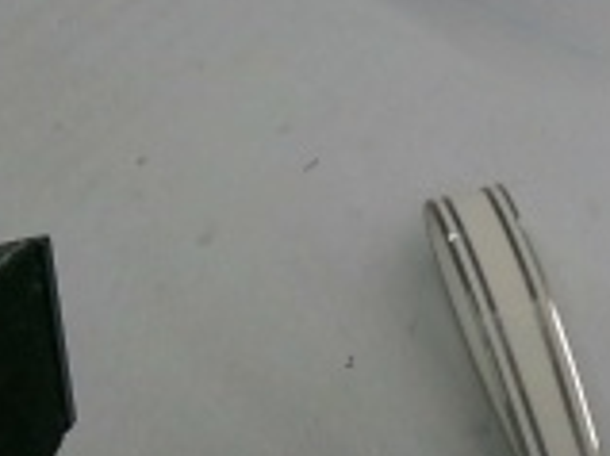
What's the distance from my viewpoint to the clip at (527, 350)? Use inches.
6.3 in
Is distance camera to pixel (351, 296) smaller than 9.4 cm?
No
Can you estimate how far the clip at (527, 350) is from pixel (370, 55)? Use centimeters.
10.5 cm
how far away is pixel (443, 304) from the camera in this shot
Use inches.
7.3 in
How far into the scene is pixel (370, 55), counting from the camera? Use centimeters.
23.2 cm
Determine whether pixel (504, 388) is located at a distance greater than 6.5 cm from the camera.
Yes
